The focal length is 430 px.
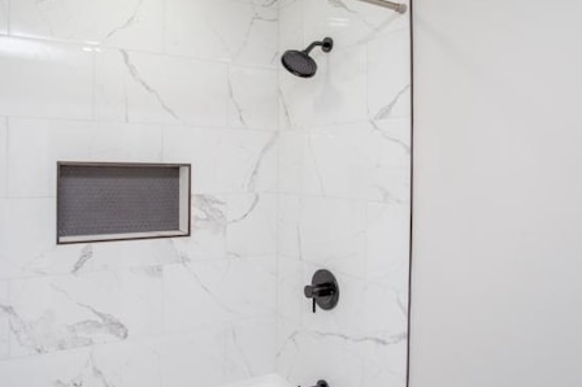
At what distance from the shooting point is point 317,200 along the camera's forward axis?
2.01 metres

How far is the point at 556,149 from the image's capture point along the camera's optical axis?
3.99ft

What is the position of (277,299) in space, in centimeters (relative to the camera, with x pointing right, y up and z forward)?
(-8, -55, 227)

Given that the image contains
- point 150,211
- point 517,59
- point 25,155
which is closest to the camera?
point 517,59

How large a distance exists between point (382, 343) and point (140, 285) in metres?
1.02

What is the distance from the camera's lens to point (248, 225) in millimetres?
2159

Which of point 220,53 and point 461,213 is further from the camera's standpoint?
point 220,53

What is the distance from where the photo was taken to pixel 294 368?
2162 millimetres

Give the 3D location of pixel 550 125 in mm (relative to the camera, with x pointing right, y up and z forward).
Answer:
(683, 185, 1227)

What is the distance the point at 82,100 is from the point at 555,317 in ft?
5.75

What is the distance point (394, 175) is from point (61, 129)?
132cm

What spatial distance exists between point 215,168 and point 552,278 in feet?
4.47

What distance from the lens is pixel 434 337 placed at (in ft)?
5.07

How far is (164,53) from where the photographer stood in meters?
1.86

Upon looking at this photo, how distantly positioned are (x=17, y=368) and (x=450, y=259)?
164cm

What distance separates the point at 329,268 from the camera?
196cm

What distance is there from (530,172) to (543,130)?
0.12 m

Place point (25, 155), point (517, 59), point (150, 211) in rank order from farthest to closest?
point (150, 211)
point (25, 155)
point (517, 59)

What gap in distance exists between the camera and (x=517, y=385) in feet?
4.35

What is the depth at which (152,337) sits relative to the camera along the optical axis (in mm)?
1889

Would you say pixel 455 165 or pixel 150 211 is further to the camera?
pixel 150 211

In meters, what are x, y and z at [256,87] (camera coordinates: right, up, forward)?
(-0.18, 0.54, 2.15)
